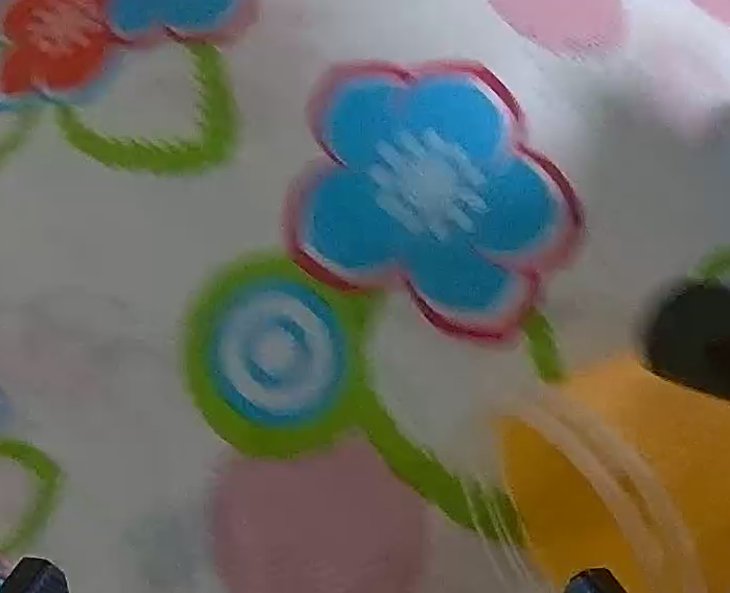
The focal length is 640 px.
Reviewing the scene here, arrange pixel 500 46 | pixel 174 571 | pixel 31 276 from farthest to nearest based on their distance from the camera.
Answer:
pixel 500 46
pixel 31 276
pixel 174 571

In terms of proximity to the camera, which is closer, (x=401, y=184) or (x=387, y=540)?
(x=387, y=540)

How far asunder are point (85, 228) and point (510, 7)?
0.163 meters

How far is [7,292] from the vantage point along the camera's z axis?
7.03 inches

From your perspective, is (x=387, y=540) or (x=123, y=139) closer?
(x=387, y=540)

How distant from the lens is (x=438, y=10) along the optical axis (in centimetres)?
21.0

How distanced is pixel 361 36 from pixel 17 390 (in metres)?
0.159

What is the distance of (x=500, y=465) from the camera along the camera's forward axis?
16.7 cm

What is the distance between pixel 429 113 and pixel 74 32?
0.437 ft

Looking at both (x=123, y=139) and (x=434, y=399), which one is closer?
(x=434, y=399)

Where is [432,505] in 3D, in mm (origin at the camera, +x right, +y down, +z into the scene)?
(19, 55, 163)

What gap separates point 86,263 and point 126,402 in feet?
0.149

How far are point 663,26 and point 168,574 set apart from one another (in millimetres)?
253

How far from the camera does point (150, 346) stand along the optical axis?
17.4 centimetres

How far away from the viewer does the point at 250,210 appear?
187mm

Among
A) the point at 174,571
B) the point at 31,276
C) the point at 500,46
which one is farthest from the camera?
the point at 500,46

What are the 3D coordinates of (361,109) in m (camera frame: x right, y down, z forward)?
(0.000, -0.059, 0.197)

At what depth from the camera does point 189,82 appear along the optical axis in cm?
20.0

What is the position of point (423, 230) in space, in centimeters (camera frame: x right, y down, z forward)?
(1.7, -1.9, 18.6)

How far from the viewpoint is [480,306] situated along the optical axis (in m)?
0.179

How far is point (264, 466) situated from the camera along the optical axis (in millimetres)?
166

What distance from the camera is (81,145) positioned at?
0.193 metres

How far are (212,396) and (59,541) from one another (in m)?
0.062
